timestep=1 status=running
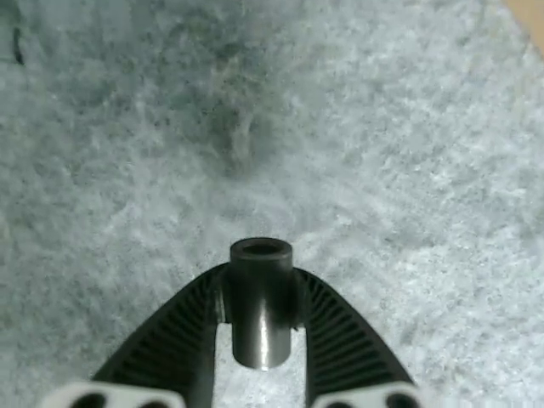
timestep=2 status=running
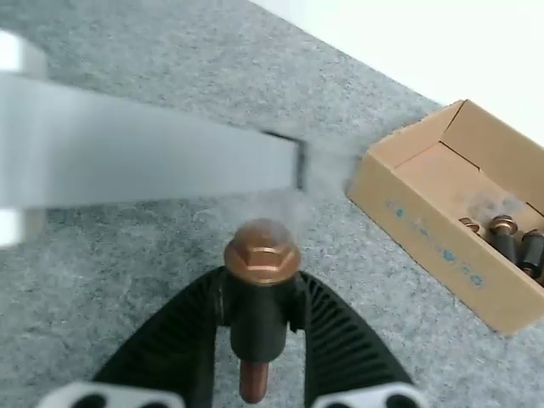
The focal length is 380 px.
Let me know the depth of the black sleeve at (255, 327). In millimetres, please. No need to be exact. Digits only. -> 115
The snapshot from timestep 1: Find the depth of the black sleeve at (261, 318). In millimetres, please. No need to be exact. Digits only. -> 114
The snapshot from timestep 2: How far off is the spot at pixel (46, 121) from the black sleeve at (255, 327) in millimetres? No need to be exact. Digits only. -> 77
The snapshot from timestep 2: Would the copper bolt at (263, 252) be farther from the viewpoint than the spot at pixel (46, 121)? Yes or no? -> yes
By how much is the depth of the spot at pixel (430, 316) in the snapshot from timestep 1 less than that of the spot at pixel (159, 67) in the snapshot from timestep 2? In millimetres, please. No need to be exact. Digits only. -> 191
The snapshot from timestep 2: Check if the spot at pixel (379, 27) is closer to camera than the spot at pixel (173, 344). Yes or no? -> no
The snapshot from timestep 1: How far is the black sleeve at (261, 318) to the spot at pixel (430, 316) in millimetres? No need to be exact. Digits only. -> 115
